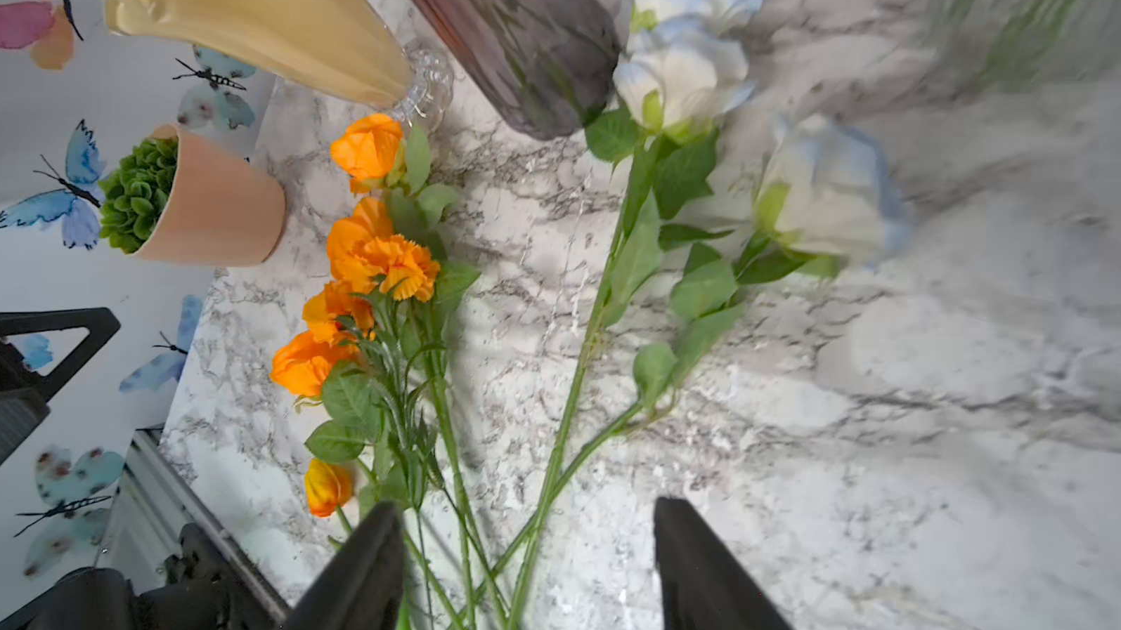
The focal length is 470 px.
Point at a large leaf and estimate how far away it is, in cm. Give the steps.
Pixel: (637, 261)
Edge pixels: (604, 326), (659, 218)
Size in pixels = √((659 - 604)² + (326 - 218)²) = 121 px
Physical size ≈ 6.6 cm
Distance = focal length · physical size / size in pixels = 470 · 6.6 / 121 = 25.6 cm
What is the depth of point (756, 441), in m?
0.255
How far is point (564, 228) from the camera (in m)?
0.348
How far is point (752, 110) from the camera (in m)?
0.293
